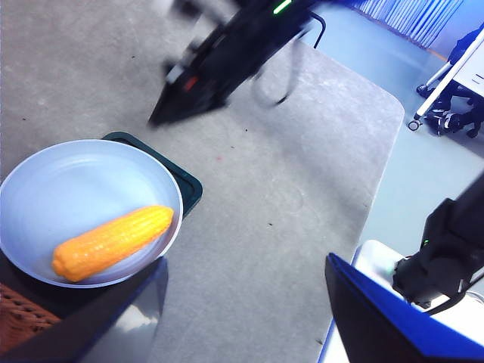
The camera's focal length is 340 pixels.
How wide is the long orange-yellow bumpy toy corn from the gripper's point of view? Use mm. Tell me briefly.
Around 45 millimeters, I'd say.

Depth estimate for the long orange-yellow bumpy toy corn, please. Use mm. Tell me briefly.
Somewhere near 364 millimeters.

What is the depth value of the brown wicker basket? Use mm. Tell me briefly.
294 millimeters or so.

